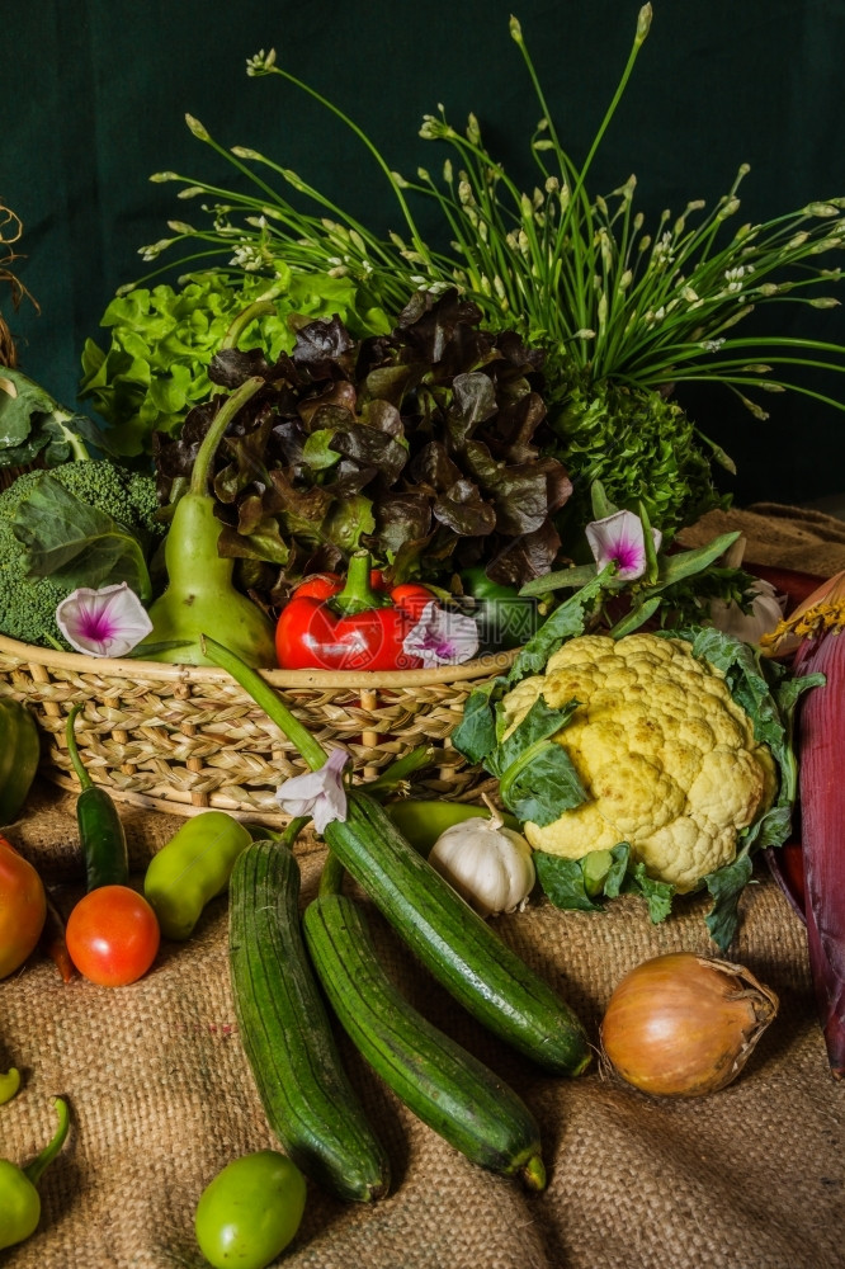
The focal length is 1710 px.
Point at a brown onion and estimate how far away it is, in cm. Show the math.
Pixel: (684, 1024)
Endpoints: (603, 1050), (775, 995)
Apparent size = √((775 - 603)² + (1050 - 995)²) = 181 px
True size ≈ 7.7 cm
Distance from the camera = focal length · true size / apparent size = 1710 · 7.7 / 181 = 72.7 cm
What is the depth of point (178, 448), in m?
0.95
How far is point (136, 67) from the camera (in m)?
1.14
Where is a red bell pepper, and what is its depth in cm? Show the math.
Pixel: (349, 622)
Endpoints: (275, 636), (434, 599)
Apparent size = √((434 - 275)² + (636 - 599)²) = 163 px
True size ≈ 8.4 cm
Distance from the camera = focal length · true size / apparent size = 1710 · 8.4 / 163 = 88.1 cm
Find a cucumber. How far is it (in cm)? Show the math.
Pixel: (293, 1032)
Endpoints: (242, 852), (344, 1197)
Apparent size = √((344 - 242)² + (1197 - 852)²) = 360 px
True size ≈ 14.9 cm
Distance from the camera = focal length · true size / apparent size = 1710 · 14.9 / 360 = 70.8 cm
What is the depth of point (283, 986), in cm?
72.7
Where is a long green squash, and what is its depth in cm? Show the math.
Pixel: (432, 910)
Endpoints: (203, 640), (572, 1074)
Apparent size = √((572 - 203)² + (1074 - 640)²) = 570 px
True size ≈ 24.8 cm
Distance from the camera = focal length · true size / apparent size = 1710 · 24.8 / 570 = 74.4 cm
